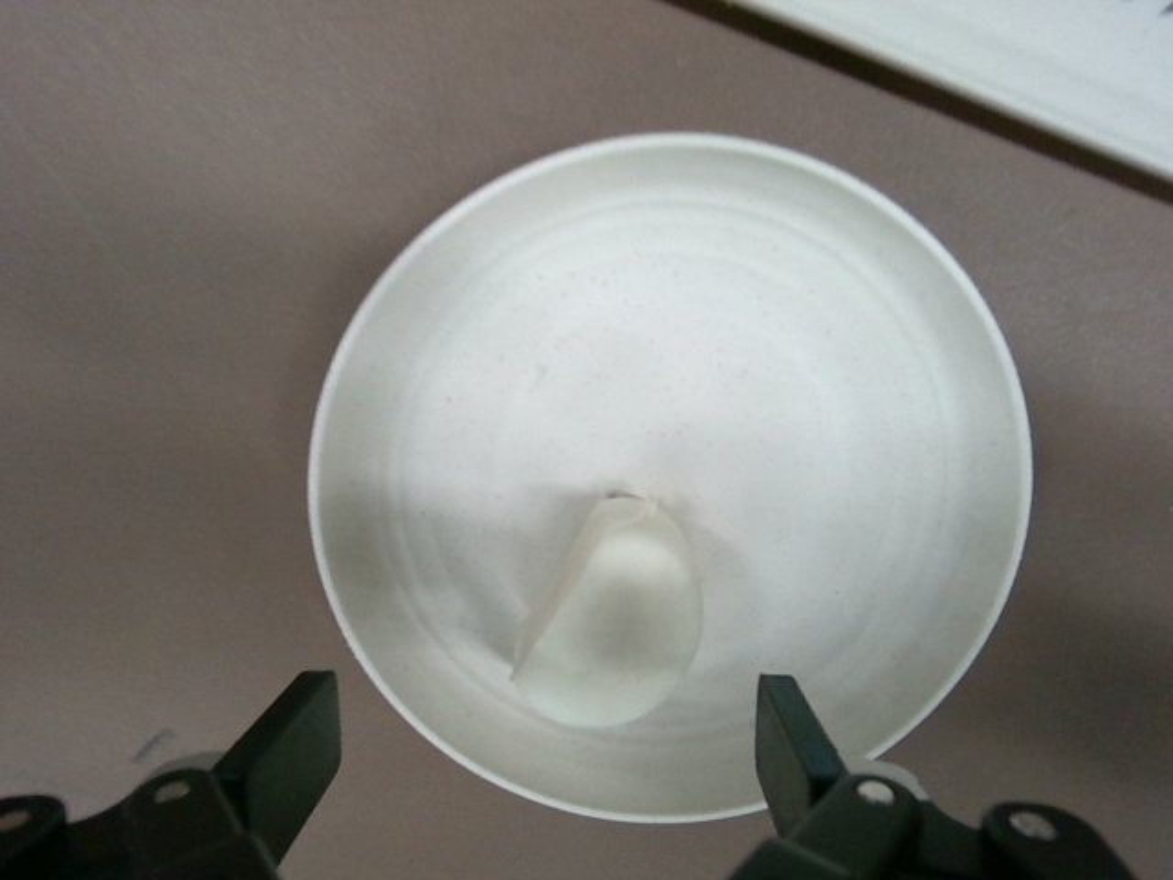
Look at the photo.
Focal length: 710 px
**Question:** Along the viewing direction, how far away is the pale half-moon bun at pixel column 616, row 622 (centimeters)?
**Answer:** 21.1 centimeters or so.

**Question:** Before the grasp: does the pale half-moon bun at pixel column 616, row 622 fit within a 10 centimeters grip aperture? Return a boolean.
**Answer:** True

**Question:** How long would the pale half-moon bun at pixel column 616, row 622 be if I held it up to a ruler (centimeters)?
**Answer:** That's around 7.1 centimeters.

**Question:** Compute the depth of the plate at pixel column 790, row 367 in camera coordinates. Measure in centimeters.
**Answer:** Looks like 20.8 centimeters.

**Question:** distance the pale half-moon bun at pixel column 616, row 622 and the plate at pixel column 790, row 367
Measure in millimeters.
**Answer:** I'd say 91 millimeters.

